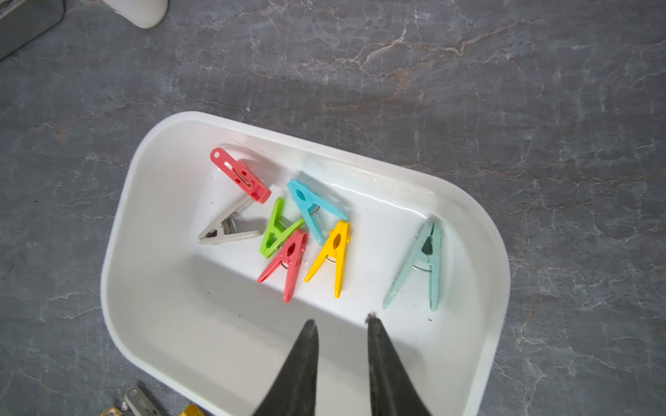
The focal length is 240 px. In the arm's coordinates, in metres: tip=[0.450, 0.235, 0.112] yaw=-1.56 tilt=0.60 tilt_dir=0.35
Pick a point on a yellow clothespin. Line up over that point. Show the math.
Yellow clothespin: at (334, 249)
Where the gripper would land: (365, 283)
Gap right in the image: about -0.022 m
Gap up in the image: about 0.025 m
Image right, in the arm's axes = (cos(yaw), sin(yaw)) = (cos(-1.56), sin(-1.56)) = (0.011, -1.000)
Image up, in the arm's axes = (-sin(yaw), cos(yaw)) = (1.000, 0.011)
Move = gap right * image right + gap up * image up = -0.022 * (0.011, -1.000) + 0.025 * (1.000, 0.011) = (0.025, 0.022) m
Target = tip + move = (0.450, 0.235) + (0.025, 0.022) = (0.475, 0.257) m
Distance to move = sqrt(0.025^2 + 0.022^2) = 0.033 m
Lined up before moving (within 0.02 m)? 0.033 >= 0.02, so no
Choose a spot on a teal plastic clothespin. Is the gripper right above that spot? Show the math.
Teal plastic clothespin: at (424, 259)
Where the gripper would land: (365, 283)
Gap right in the image: about 0.044 m
Gap up in the image: about 0.020 m
Image right, in the arm's axes = (cos(yaw), sin(yaw)) = (cos(-1.56), sin(-1.56)) = (0.011, -1.000)
Image up, in the arm's axes = (-sin(yaw), cos(yaw)) = (1.000, 0.011)
Move = gap right * image right + gap up * image up = 0.044 * (0.011, -1.000) + 0.020 * (1.000, 0.011) = (0.020, -0.044) m
Target = tip + move = (0.450, 0.235) + (0.020, -0.044) = (0.470, 0.191) m
Distance to move = sqrt(0.020^2 + (-0.044)^2) = 0.048 m
Lined up (within 0.02 m)? 0.048 >= 0.02, so no
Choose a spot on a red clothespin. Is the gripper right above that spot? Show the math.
Red clothespin: at (234, 168)
Where the gripper would land: (365, 283)
Gap right in the image: about -0.101 m
Gap up in the image: about 0.084 m
Image right, in the arm's axes = (cos(yaw), sin(yaw)) = (cos(-1.56), sin(-1.56)) = (0.011, -1.000)
Image up, in the arm's axes = (-sin(yaw), cos(yaw)) = (1.000, 0.011)
Move = gap right * image right + gap up * image up = -0.101 * (0.011, -1.000) + 0.084 * (1.000, 0.011) = (0.083, 0.102) m
Target = tip + move = (0.450, 0.235) + (0.083, 0.102) = (0.533, 0.337) m
Distance to move = sqrt(0.083^2 + 0.102^2) = 0.132 m
Lined up (within 0.02 m)? 0.132 >= 0.02, so no
